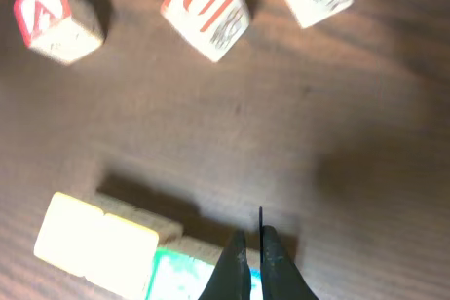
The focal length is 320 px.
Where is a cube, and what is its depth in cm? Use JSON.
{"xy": [56, 16], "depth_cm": 16.1}
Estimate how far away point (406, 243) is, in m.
0.146
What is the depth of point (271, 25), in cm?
17.3
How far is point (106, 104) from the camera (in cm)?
18.5
